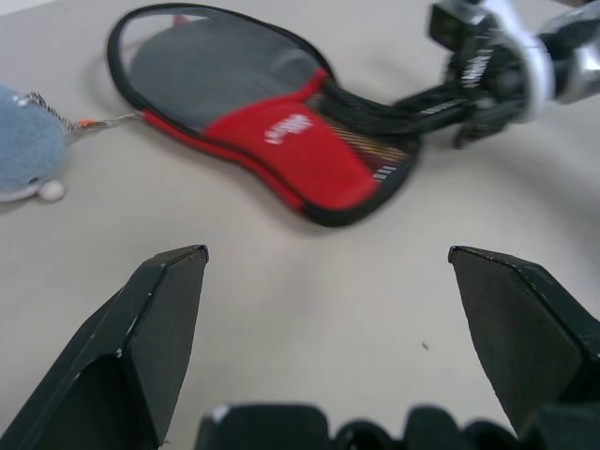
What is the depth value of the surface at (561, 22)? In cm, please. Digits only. 25.9
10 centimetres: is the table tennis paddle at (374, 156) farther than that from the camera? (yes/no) Yes
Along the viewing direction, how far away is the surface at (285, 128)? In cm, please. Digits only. 27.6
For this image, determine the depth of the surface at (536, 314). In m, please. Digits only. 0.068
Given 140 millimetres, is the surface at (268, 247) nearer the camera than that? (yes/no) No
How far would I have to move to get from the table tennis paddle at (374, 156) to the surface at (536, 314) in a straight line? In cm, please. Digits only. 21.7
